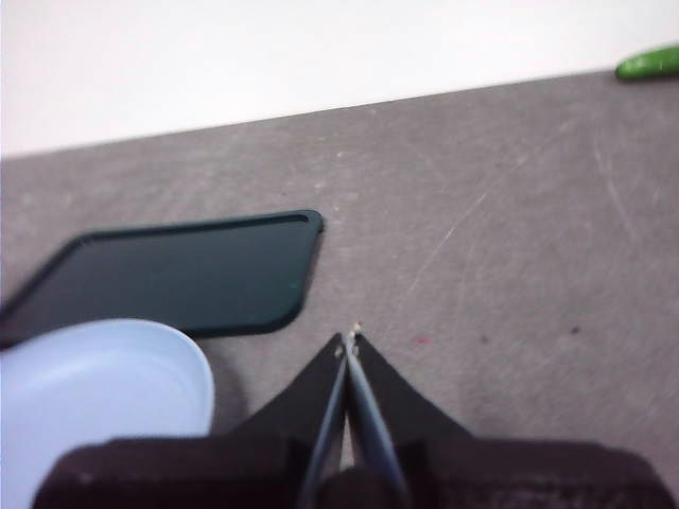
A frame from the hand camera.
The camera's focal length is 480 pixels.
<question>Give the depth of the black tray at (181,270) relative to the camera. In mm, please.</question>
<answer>411</answer>
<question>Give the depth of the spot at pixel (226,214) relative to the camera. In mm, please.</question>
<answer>495</answer>
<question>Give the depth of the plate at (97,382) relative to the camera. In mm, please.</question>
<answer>323</answer>
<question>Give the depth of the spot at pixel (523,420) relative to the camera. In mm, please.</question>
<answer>243</answer>
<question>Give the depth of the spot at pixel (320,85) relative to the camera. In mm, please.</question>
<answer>740</answer>
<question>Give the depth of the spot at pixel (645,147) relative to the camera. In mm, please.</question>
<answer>466</answer>
